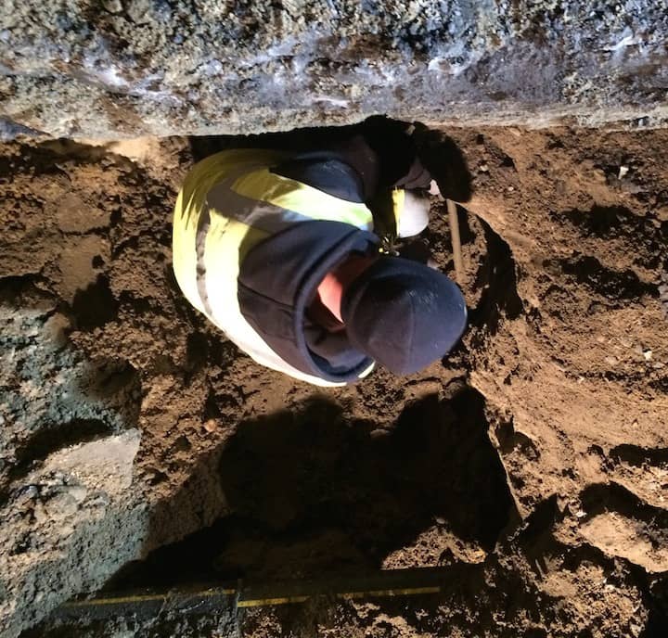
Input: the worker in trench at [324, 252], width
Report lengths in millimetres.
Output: 458 millimetres
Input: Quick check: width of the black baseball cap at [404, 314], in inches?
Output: 7.7 inches
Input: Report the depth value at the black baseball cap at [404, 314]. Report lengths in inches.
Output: 63.8 inches
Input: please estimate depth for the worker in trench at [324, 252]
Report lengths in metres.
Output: 1.700 metres
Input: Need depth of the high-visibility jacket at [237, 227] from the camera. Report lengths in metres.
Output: 1.805 metres
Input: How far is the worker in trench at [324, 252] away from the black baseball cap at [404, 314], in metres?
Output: 0.194 metres
